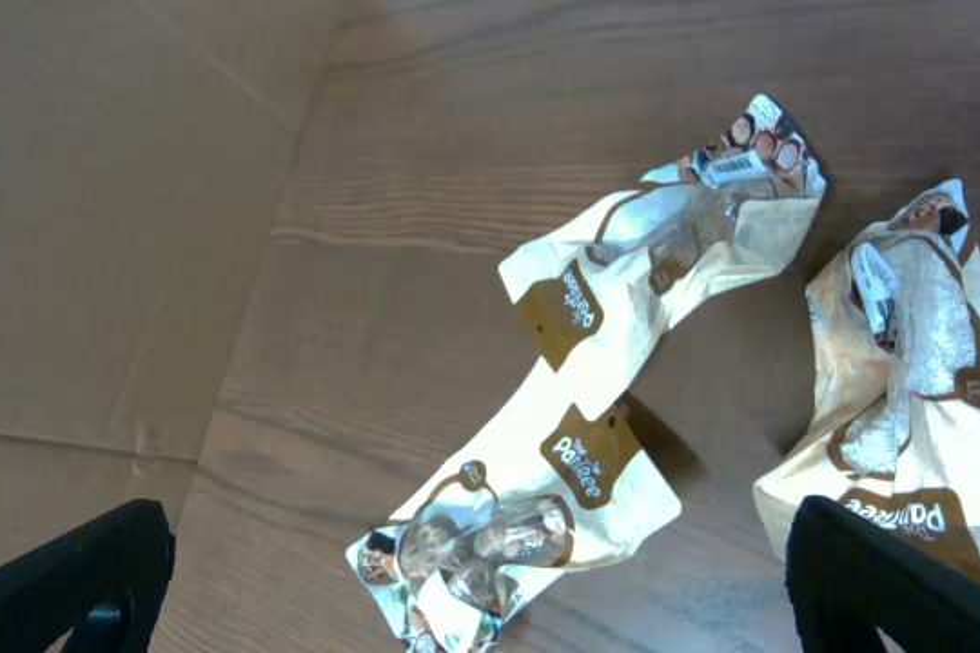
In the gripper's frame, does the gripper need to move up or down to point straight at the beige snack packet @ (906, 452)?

down

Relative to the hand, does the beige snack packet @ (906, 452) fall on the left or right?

right

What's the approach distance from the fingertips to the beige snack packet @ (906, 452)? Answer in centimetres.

17.0 centimetres

